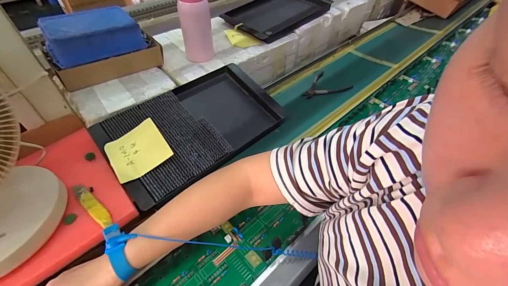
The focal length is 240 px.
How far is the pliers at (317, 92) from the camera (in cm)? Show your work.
Edges: (301, 95), (353, 85)
Real size parallel to the image plane ≈ 15.2 cm
Size in pixels = √((353 − 301)² + (95 − 85)²) = 53 px
Depth = focal length × real size / size in pixels = 240 × 15.2 / 53 = 68.8 cm
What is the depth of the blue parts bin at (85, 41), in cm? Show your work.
Edges: (45, 45), (137, 23)
Real size parallel to the image plane ≈ 22.6 cm
Size in pixels = √((137 − 45)² + (45 − 23)²) = 95 px
Depth = focal length × real size / size in pixels = 240 × 22.6 / 95 = 57.1 cm
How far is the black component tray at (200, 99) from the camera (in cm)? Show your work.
Edges: (123, 189), (272, 98)
Real size parallel to the image plane ≈ 38.9 cm
Size in pixels = √((272 − 123)² + (189 − 98)²) = 175 px
Depth = focal length × real size / size in pixels = 240 × 38.9 / 175 = 53.3 cm
